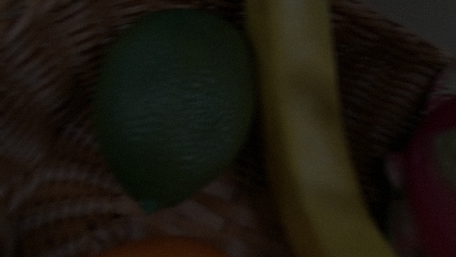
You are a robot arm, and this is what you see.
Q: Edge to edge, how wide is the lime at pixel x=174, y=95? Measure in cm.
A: 7.1 cm wide.
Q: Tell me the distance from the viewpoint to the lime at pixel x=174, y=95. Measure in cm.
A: Somewhere near 15.1 cm.
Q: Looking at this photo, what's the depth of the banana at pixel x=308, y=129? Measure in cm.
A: It's about 17.8 cm away.
